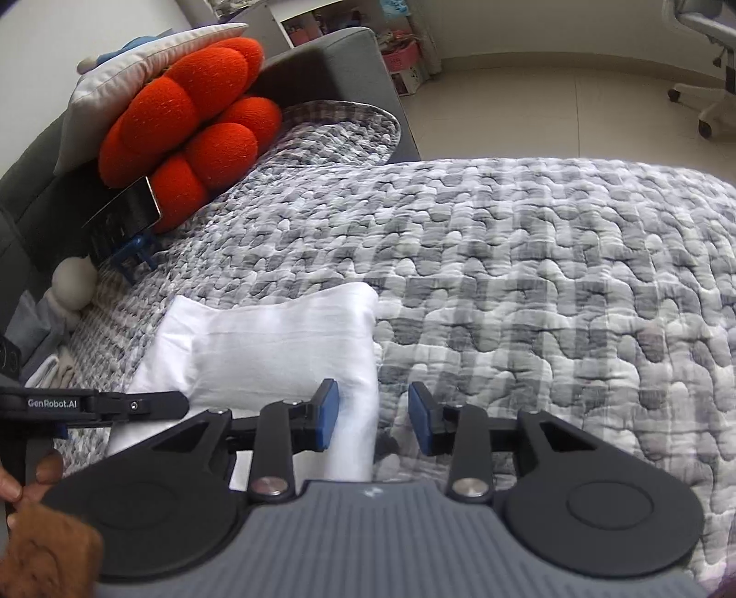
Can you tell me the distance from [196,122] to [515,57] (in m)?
1.787

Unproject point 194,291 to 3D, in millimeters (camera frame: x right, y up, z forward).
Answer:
(-178, 14, 316)

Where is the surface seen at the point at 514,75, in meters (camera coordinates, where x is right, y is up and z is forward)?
(0.754, 1.195, 1.365)

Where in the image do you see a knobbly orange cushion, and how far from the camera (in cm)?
(193, 120), 43.5 cm

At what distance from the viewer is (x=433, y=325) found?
0.642 ft

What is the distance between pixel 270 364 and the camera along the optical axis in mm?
193

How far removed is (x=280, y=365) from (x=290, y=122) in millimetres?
573

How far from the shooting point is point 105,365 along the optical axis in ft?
1.189

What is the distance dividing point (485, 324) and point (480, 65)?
201.4cm

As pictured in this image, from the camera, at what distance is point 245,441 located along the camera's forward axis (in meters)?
0.085

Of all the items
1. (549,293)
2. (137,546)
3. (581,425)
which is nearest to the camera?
(137,546)

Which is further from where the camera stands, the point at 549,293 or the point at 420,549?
the point at 549,293

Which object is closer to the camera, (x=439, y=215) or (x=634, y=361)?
(x=634, y=361)

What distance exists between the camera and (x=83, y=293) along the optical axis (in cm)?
49.9

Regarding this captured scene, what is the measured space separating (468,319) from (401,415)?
65 mm

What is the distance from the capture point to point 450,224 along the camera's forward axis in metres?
0.239

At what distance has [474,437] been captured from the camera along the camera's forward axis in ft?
0.250

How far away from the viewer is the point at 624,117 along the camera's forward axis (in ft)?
2.887
